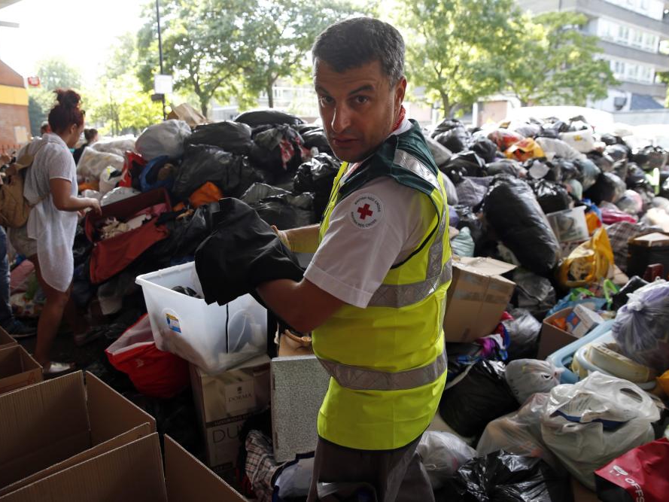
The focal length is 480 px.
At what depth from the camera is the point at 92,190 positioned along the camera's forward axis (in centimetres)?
521

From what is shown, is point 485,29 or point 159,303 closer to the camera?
point 159,303

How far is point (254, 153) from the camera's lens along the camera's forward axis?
412 centimetres

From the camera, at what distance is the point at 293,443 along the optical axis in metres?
2.23

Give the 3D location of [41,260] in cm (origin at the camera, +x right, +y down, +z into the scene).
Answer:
(-184, 6, 302)

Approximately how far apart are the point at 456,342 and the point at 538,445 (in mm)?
875

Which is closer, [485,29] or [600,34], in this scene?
[485,29]

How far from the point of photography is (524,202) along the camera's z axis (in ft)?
13.2

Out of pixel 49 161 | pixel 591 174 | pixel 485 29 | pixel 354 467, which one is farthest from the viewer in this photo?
pixel 485 29

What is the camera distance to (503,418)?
2342mm

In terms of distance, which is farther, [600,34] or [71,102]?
[600,34]

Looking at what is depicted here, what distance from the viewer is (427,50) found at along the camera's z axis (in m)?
19.7

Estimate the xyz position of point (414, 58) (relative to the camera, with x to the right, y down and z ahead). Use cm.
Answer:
(331, -799, 1993)

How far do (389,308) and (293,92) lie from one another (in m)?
39.6

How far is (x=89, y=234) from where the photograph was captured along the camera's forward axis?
376 cm

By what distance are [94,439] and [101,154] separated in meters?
4.64

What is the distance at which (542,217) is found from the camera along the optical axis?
4005mm

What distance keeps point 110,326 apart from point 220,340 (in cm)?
151

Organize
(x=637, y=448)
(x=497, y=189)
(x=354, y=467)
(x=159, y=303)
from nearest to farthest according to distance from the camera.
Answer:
(x=354, y=467), (x=637, y=448), (x=159, y=303), (x=497, y=189)

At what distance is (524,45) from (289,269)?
22.6m

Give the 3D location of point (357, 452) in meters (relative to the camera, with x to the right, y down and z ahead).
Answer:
(0.06, 0.48, 1.15)

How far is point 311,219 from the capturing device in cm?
340

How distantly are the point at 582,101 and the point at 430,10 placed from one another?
30.4ft
